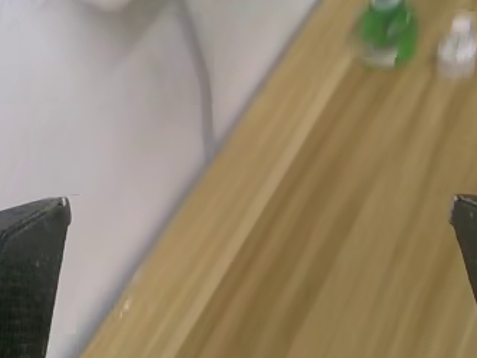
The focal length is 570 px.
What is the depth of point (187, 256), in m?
0.390
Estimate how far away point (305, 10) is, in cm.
48.5
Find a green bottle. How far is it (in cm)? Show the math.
Location: (388, 28)
Opposite edges: (362, 15), (414, 15)
Span in the image = 414 − 362 = 52 px
Real span ≈ 3.8 cm
Depth = focal length × real span ÷ span in the image = 570 × 3.8 ÷ 52 = 41.7 cm
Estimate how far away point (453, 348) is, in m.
0.320
